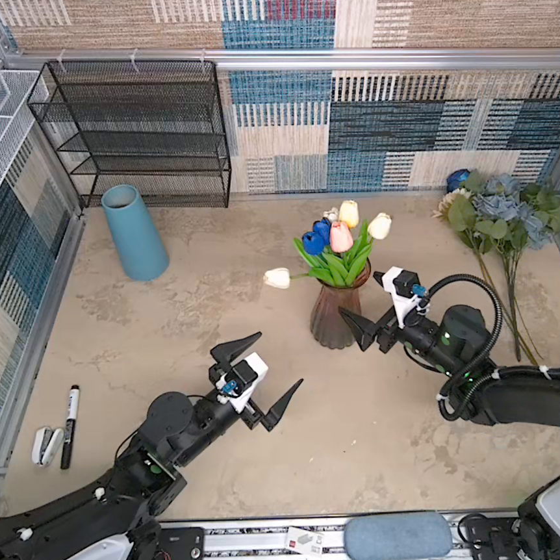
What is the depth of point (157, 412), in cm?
61.3
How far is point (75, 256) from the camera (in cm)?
112.8
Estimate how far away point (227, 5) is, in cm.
90.4
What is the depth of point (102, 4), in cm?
89.1
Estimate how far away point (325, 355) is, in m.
0.959
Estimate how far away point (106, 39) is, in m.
0.945
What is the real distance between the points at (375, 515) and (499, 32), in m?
0.906
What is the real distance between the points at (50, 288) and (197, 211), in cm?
37.7
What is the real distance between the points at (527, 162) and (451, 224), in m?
0.281
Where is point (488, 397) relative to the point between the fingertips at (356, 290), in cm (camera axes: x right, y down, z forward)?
15.2, 12.4, -18.9
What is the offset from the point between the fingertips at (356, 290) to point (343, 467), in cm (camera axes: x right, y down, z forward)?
-2.4, 30.1, -0.7
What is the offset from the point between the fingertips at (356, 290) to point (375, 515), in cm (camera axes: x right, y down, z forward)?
1.9, 34.6, -7.4
